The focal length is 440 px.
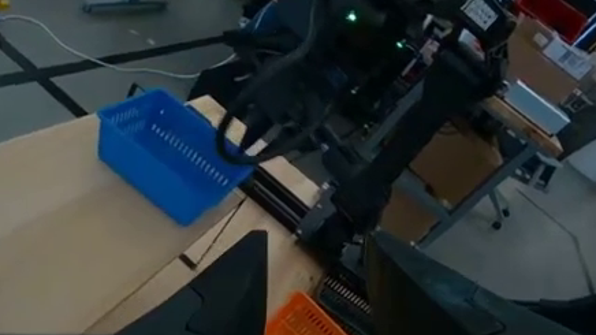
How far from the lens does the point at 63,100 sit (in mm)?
2060

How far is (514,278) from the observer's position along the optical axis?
10.688 ft

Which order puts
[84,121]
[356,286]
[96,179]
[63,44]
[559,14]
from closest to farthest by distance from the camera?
[96,179] < [84,121] < [356,286] < [63,44] < [559,14]

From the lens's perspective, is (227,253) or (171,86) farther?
(171,86)

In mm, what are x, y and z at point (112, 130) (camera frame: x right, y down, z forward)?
(-186, -37, 438)

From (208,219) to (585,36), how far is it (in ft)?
17.347

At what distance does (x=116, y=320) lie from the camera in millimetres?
506

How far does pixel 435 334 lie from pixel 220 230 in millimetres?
666

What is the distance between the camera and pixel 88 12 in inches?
108.51

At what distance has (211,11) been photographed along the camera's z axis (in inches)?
153.35

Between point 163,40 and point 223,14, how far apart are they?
1104mm

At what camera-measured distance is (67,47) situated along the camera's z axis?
2391 millimetres

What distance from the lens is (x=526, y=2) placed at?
14.300ft

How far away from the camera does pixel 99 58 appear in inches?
97.07

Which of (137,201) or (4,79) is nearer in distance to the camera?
(137,201)

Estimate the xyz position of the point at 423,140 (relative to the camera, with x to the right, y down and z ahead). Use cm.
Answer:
(17.9, -3.9, 64.6)

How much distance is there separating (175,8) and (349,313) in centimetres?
333.0

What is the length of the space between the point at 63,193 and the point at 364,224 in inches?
19.08

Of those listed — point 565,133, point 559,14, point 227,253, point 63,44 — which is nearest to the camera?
point 227,253

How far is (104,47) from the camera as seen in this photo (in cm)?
257.9

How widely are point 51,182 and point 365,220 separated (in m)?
0.487

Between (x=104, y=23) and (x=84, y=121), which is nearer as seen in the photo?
(x=84, y=121)

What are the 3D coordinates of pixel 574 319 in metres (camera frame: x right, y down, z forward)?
(0.416, 0.229, 0.673)
